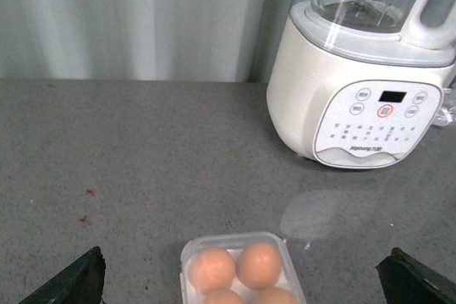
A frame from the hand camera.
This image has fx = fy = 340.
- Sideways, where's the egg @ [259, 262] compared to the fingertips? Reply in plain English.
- Roughly 3.5 centimeters to the right for the egg @ [259, 262].
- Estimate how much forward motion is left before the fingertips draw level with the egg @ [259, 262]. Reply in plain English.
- Still 15.1 centimeters.
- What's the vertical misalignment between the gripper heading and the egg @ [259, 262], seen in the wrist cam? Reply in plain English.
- You need 13.8 centimeters down.
